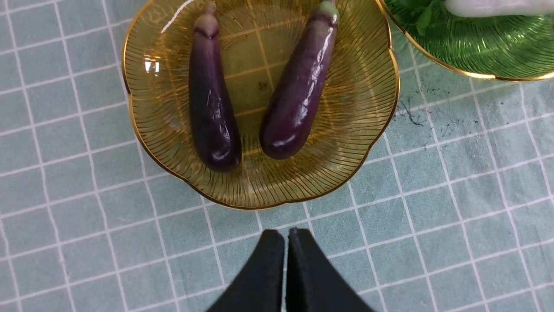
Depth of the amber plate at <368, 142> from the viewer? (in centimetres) 35.3 cm.
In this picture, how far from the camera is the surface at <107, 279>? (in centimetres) 37.2 cm.
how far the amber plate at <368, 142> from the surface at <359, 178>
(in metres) 0.044 m.
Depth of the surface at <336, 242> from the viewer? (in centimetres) 37.7 cm.
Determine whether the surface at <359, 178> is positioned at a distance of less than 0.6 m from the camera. Yes.
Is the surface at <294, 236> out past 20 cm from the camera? No.
